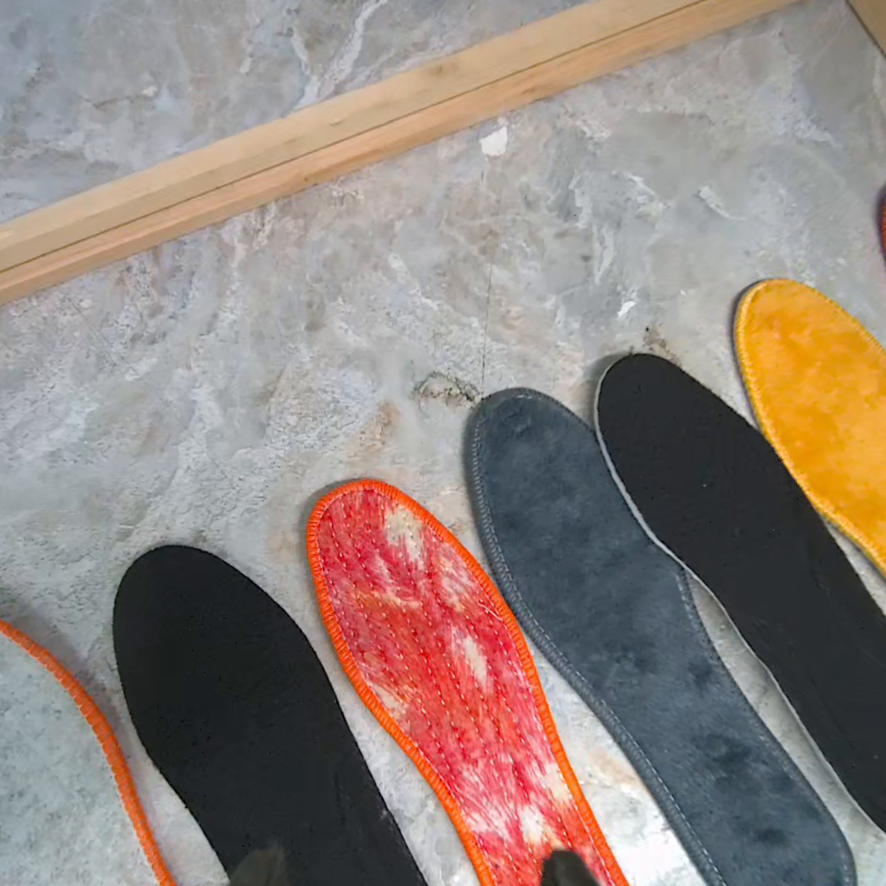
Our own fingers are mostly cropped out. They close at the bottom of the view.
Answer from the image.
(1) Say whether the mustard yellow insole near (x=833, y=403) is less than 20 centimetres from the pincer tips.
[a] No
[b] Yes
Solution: a
